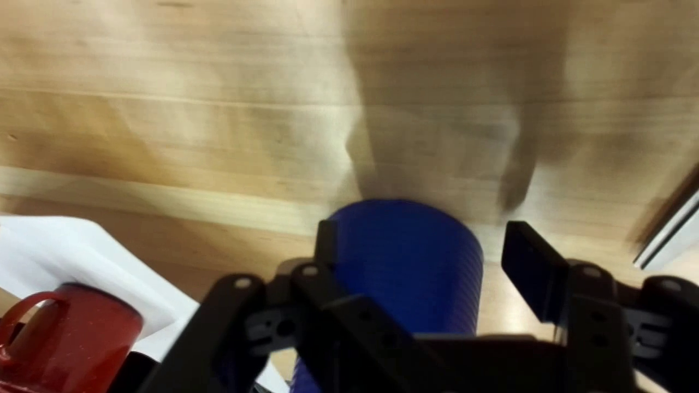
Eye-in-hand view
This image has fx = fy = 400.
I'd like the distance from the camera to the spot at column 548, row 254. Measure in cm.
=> ~13.3 centimetres
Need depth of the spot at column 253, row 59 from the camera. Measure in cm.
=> ~13.5 centimetres
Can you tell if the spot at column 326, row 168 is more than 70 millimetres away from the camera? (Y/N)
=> Y
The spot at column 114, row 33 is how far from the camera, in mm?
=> ~138 millimetres
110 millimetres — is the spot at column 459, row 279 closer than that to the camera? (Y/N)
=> N
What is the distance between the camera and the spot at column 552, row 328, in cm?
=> ~22.2 centimetres
